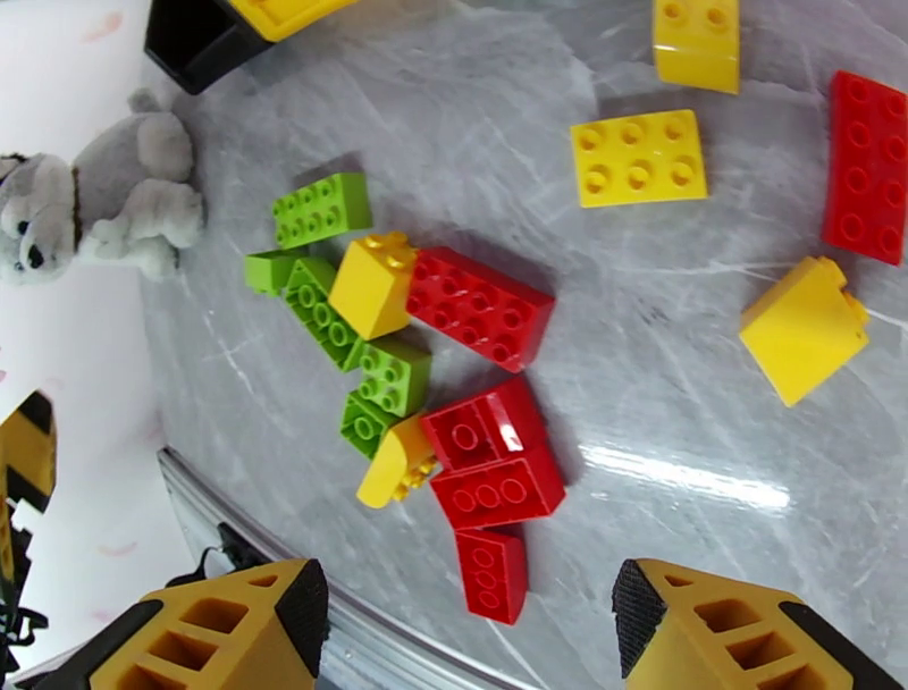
Question: Picture this frame reflected across its horizontal center line. On which side of the yellow brick near (801, 329), left or right, does the small red lego near (493, 558) land? Return JSON.
Answer: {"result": "left"}

Question: Making a two-panel strip of the large red lego near (489, 312) and the yellow brick near (801, 329) arranged as they are in the photo, which panel goes on the left, the large red lego near (489, 312) or the yellow brick near (801, 329)? Return JSON.
Answer: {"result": "the large red lego"}

Question: Working up from the photo's lower edge, would the small red lego near (493, 558) be met later than the yellow brick near (801, 329)? Return JSON.
Answer: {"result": "no"}

Question: In a Cartesian frame with y pointing up over the image, would subtracting the y of the large red lego near (489, 312) from the y of the small red lego near (493, 558) give a negative or positive number? Return JSON.
Answer: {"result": "negative"}

Question: If depth is the z coordinate along the optical axis, pointing away from the lens, is the depth of the small red lego near (493, 558) lower than that of the yellow brick near (801, 329)? Return JSON.
Answer: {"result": "no"}

Question: First claim: the large red lego near (489, 312) is closer to the camera than the yellow brick near (801, 329). Second claim: the yellow brick near (801, 329) is closer to the camera than the large red lego near (489, 312). Which should be rejected, the second claim or the first claim? Return JSON.
Answer: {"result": "the first claim"}

